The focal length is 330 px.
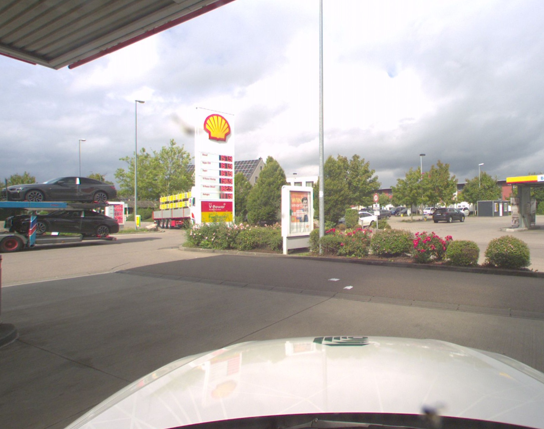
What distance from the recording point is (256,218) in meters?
34.2

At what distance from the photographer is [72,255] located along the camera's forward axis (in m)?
16.2

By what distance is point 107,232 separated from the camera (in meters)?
21.0

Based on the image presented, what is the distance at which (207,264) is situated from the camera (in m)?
11.2

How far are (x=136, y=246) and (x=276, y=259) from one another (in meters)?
11.1

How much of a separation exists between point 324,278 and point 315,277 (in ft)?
1.04

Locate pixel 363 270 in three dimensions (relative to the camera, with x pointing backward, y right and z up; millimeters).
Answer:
(-8628, 2467, -1487)

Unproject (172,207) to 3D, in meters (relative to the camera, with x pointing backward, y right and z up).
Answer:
(-37.30, -9.84, 0.79)

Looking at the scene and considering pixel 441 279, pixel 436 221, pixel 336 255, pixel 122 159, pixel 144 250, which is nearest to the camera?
pixel 441 279

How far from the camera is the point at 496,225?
25956mm

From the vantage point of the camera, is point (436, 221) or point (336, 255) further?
point (436, 221)

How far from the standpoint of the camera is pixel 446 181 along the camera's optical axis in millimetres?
38227

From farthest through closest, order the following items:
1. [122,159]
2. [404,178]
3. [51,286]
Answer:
[122,159] → [404,178] → [51,286]

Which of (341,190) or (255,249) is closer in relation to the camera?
(255,249)

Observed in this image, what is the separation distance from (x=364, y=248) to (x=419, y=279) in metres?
3.31

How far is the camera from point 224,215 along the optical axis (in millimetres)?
15828

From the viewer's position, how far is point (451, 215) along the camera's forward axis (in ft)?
106

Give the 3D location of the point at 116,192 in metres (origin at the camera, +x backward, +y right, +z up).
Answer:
(-21.14, -8.60, 1.25)

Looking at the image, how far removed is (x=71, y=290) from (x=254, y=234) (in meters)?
7.21

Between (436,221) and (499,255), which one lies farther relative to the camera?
(436,221)

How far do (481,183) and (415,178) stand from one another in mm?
21847

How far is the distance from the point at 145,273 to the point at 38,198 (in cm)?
1164

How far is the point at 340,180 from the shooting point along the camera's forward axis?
26.4 m
